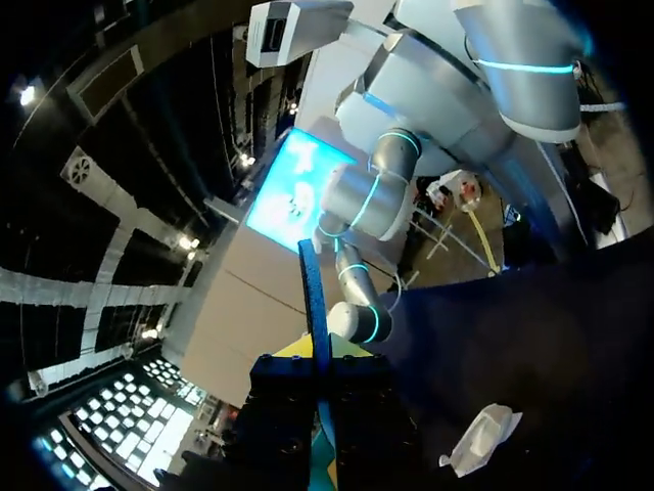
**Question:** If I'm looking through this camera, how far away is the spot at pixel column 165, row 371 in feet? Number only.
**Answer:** 16.1

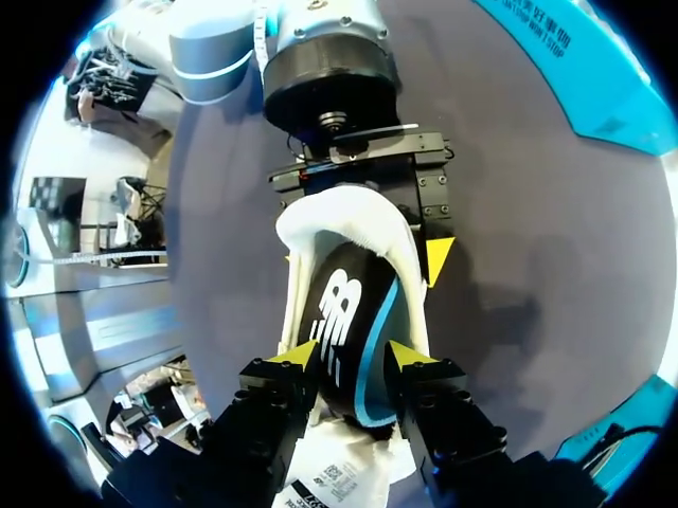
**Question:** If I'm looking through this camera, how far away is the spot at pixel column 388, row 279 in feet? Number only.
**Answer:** 0.4

